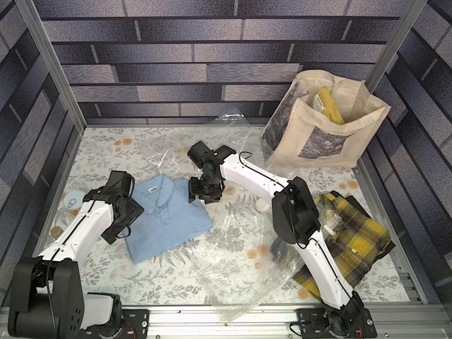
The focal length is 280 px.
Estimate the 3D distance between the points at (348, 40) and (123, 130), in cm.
93.8
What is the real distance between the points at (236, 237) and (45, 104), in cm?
81.5
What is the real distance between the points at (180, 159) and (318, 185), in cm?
53.7
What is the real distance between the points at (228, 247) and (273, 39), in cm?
72.6
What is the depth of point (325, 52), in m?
1.012
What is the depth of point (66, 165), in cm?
116.3
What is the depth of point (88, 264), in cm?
86.3
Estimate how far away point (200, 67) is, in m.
1.057
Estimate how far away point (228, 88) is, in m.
1.129
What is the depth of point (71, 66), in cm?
104.3
